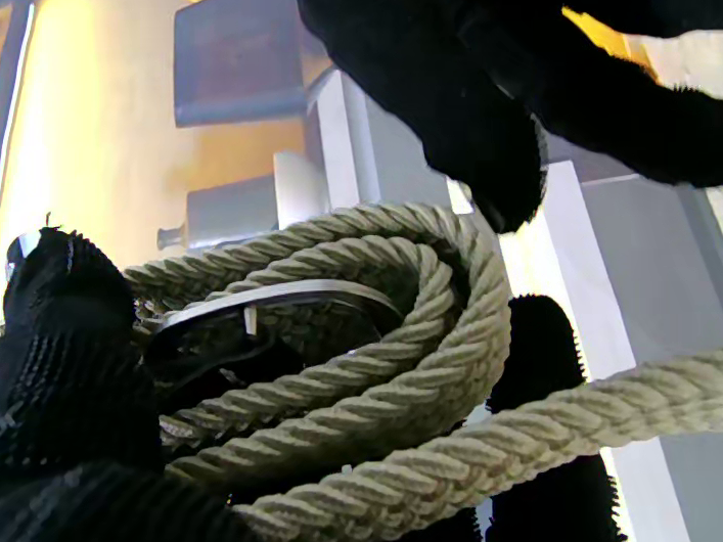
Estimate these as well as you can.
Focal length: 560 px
(1) Is the spot at pixel 345,423 nearer the camera than the spot at pixel 156,174, or is it the reverse?
Solution: The spot at pixel 345,423.
(2) Does the spot at pixel 551,246 lie beyond 30 cm of the camera? True or false?
Solution: True.
(3) Let me check the distance from the spot at pixel 156,174 to the spot at pixel 273,110.
Solution: About 13.0 cm.
(4) Compute the depth of the spot at pixel 342,82 in camera coordinates.
Solution: About 54.0 cm.
(5) What depth does the camera see the spot at pixel 273,110 at?
Solution: About 54.0 cm.
(6) Distance of the spot at pixel 342,82 relative to the spot at pixel 551,246?
Solution: About 24.5 cm.
